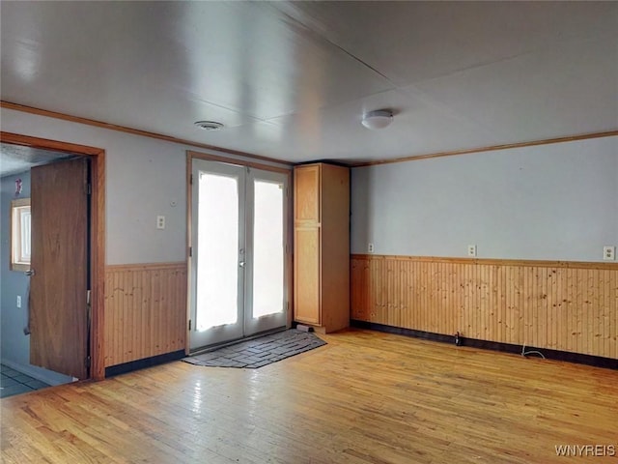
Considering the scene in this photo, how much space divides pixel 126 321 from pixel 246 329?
1.54 meters

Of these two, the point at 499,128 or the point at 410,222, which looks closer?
the point at 499,128

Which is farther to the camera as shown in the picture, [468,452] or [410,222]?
[410,222]

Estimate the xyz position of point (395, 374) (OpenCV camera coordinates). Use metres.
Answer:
(0.78, 1.29, 3.75)

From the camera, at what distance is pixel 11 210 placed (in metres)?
5.42

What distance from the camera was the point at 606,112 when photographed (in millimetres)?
3283

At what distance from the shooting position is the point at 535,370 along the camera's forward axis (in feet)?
12.7

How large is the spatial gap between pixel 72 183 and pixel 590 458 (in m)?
4.37

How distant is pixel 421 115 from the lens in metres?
3.37

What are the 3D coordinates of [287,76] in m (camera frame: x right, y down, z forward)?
(-0.13, -0.94, 2.52)

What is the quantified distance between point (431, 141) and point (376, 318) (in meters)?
2.44

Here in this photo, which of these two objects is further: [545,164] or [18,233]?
[18,233]

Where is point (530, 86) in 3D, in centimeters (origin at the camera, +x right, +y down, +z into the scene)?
(145, -95, 271)

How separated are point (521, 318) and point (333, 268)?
7.41ft

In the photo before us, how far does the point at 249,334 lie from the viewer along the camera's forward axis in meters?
4.99

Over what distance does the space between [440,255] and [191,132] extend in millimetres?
3151

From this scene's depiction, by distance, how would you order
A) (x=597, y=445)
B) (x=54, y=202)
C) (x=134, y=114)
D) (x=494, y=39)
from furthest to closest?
(x=54, y=202), (x=134, y=114), (x=597, y=445), (x=494, y=39)

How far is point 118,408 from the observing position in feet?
9.85

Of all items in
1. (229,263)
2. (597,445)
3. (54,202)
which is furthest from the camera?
(229,263)

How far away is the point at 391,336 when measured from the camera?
518cm

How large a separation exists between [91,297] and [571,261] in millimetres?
4560

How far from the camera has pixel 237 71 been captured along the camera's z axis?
7.93 ft

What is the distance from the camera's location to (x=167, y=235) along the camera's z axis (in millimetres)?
4117
